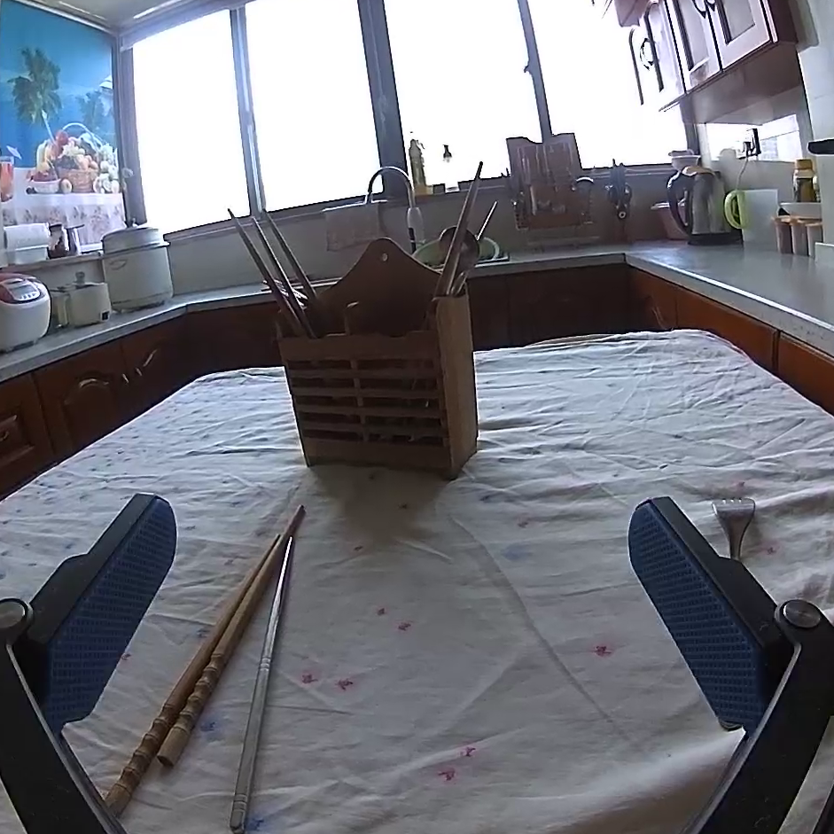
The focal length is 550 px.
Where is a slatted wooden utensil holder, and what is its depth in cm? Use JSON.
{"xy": [385, 393], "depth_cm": 42.2}
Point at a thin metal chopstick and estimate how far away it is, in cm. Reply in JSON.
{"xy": [276, 609], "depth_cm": 27.1}
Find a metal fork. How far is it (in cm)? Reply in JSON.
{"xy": [734, 513], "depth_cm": 26.6}
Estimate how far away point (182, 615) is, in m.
0.269
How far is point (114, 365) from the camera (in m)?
1.404
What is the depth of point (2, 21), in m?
1.515
